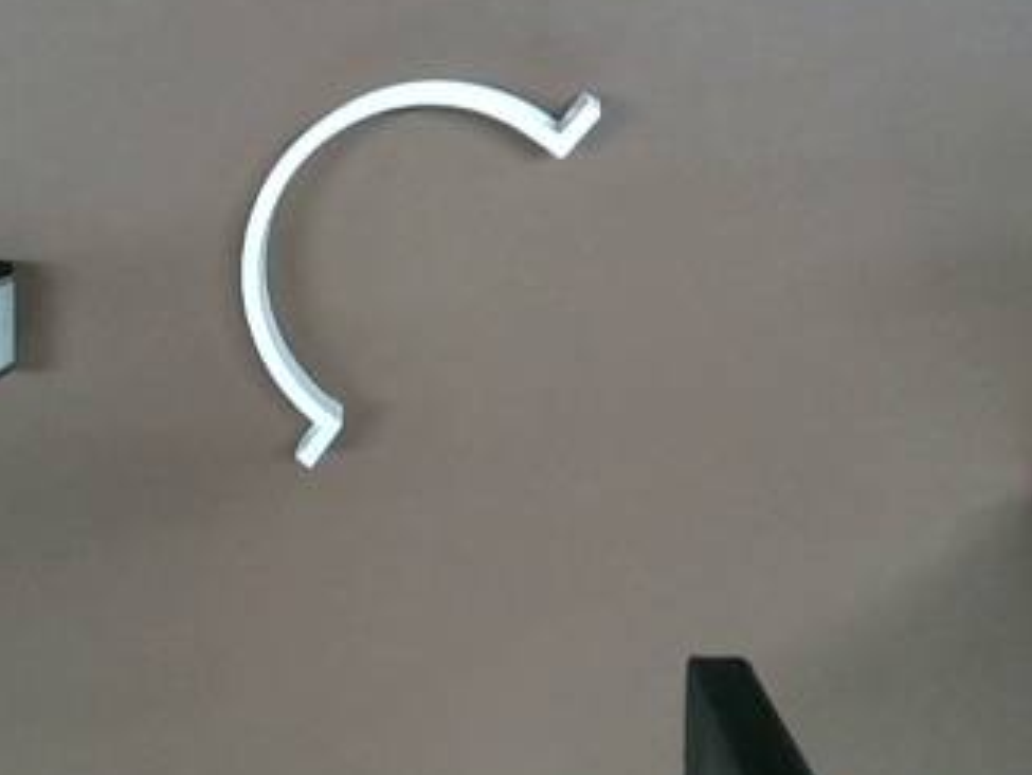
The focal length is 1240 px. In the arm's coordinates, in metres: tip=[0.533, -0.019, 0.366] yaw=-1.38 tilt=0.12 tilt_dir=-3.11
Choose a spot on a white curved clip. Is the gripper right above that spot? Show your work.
White curved clip: at (500, 106)
Going straight down, the gripper lands at: (398, 192)
Offset right in the image ≈ 0.043 m
Offset up in the image ≈ 0.038 m
Image right, in the arm's axes = (cos(yaw), sin(yaw)) = (cos(-1.38), sin(-1.38)) = (0.190, -0.982)
Image up, in the arm's axes = (-sin(yaw), cos(yaw)) = (0.982, 0.190)
Move = offset right × image right + offset up × image up = 0.043 × (0.190, -0.982) + 0.038 × (0.982, 0.190) = (0.045, -0.035) m
Goal = tip + move = (0.533, -0.019) + (0.045, -0.035) = (0.578, -0.054) m
Length of the move = √(0.045² + (-0.035)²) = 0.057 m
Lined up (within 0.02 m)? 0.057 ≥ 0.02, so no
